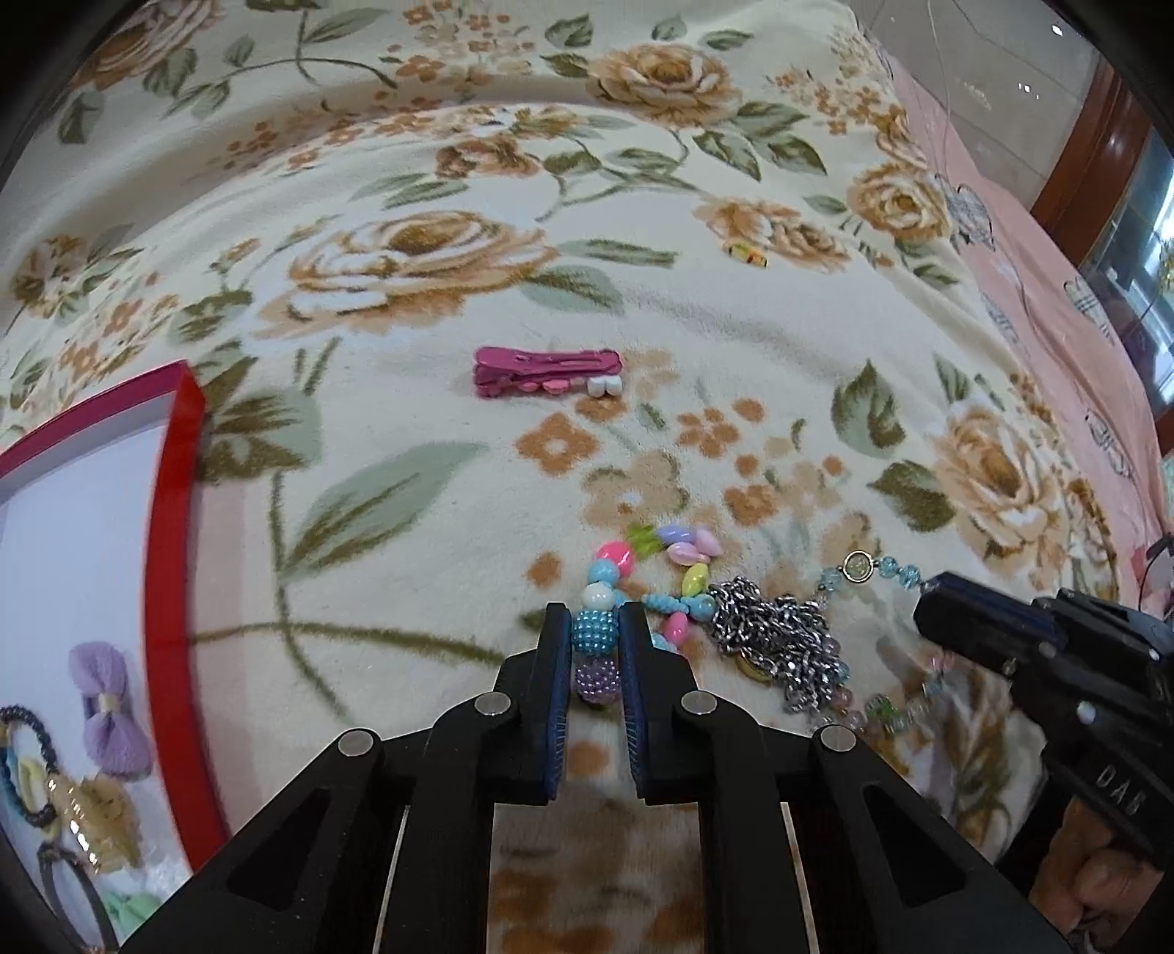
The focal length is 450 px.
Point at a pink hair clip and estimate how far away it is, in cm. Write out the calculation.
Position in the image: (503, 369)
Opposite edges: (474, 372), (619, 372)
Apparent size = 619 - 474 = 145 px
Physical size ~ 5.7 cm
Depth = focal length * physical size / apparent size = 450 * 5.7 / 145 = 17.7 cm
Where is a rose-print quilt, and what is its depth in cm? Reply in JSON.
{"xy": [303, 200], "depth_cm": 22.0}
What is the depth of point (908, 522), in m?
0.167
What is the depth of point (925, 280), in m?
0.367
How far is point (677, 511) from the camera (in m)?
0.157
